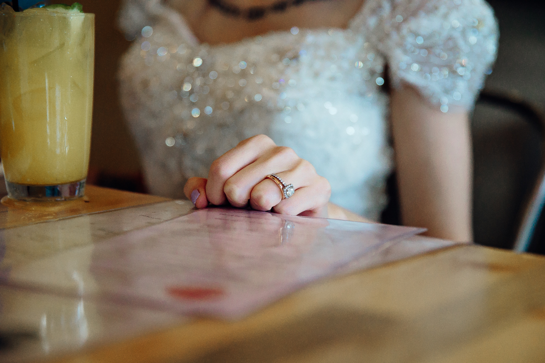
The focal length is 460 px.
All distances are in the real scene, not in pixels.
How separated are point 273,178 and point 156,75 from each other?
60cm

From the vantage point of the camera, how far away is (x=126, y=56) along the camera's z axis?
0.98 meters

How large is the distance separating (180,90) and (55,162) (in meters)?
0.50

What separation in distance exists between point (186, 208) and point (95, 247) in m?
0.13

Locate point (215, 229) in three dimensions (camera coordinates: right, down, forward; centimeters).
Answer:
(-4, 3, 29)

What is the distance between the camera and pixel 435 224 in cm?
80

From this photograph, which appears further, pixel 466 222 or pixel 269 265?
pixel 466 222

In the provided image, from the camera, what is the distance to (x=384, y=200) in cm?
89

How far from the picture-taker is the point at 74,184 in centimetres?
41

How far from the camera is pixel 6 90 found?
0.39m

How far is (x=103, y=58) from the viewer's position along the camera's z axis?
6.40ft

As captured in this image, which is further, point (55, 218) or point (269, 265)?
point (55, 218)

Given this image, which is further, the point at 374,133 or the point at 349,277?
the point at 374,133

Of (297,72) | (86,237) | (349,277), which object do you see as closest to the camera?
(349,277)

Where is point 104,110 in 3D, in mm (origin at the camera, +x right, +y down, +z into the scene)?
(-734, -312, 2012)

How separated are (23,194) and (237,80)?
47cm

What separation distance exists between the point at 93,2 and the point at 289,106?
1555 millimetres

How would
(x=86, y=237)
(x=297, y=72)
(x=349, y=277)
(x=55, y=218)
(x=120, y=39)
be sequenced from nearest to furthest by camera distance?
1. (x=349, y=277)
2. (x=86, y=237)
3. (x=55, y=218)
4. (x=297, y=72)
5. (x=120, y=39)

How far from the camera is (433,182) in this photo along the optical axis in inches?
30.8

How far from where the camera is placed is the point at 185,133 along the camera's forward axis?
86 cm

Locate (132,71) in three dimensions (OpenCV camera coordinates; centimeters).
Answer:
(-29, -22, 94)

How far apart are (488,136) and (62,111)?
69 centimetres

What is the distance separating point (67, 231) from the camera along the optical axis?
29 centimetres
